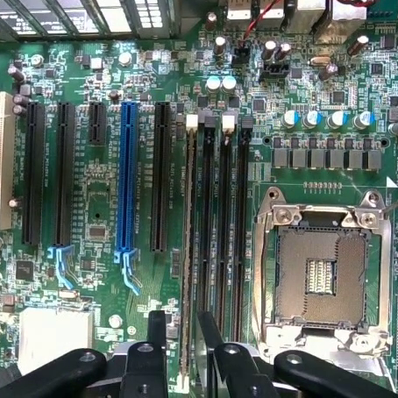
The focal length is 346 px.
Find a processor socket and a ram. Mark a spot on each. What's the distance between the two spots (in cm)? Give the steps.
Processor socket: pixel (320, 265), depth ≈ 20.2 cm
Ram: pixel (188, 239), depth ≈ 20.8 cm
Gap in the image plane ≈ 7.9 cm
Depth gap = 20.8 − 20.2 = 0.6 cm
Total distance = √(gap in the image plane² + depth gap²) = √(7.9² + 0.6²) = 7.9 cm
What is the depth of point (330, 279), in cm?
20.2
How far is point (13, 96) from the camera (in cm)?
21.6
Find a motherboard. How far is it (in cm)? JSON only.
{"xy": [103, 82], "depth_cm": 22.0}
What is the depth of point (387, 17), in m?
0.197
